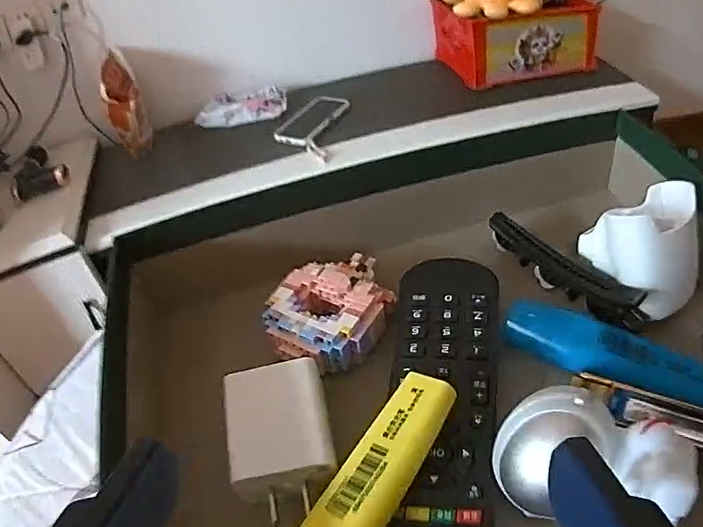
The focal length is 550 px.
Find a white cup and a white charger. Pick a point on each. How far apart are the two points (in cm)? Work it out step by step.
White cup: at (648, 243), depth ≈ 20.4 cm
White charger: at (276, 432), depth ≈ 19.7 cm
Difference across the image ≈ 16.6 cm
Depth difference = 20.4 - 19.7 = 0.7 cm
Total distance = √(difference across the image² + depth difference²) = √(16.6² + 0.7²) = 16.6 cm
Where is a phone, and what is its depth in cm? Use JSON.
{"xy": [312, 120], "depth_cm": 102.3}
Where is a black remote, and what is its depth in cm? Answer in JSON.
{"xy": [442, 423], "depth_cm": 19.0}
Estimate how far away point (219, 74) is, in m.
1.087
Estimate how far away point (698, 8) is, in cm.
124.6
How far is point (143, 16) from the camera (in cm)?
94.9
